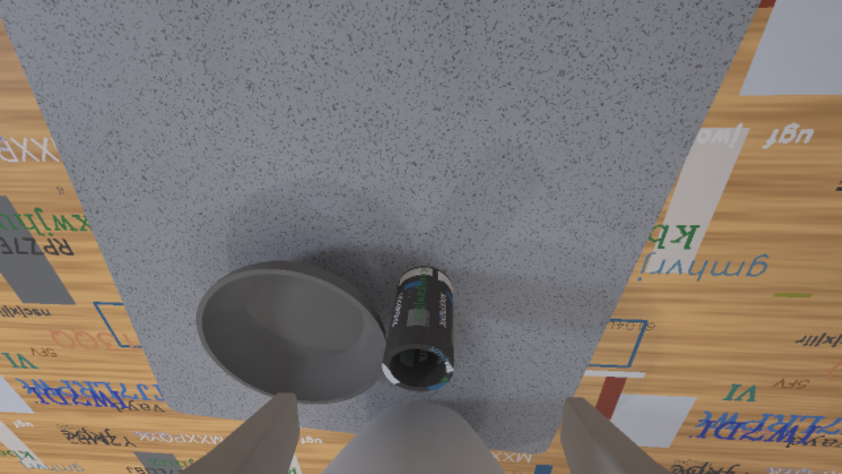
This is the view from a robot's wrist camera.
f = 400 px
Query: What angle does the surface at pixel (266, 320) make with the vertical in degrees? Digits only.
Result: 90
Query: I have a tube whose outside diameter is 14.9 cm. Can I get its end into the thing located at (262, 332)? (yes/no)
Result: no
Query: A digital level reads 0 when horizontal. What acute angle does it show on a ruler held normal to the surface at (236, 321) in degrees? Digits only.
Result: 47
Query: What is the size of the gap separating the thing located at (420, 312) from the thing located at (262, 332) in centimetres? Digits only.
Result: 0.6
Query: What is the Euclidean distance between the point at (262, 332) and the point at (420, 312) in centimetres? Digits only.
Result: 11.6
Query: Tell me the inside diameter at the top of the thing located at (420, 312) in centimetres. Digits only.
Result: 2.6
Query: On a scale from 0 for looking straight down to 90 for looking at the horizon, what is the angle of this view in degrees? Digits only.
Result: 33
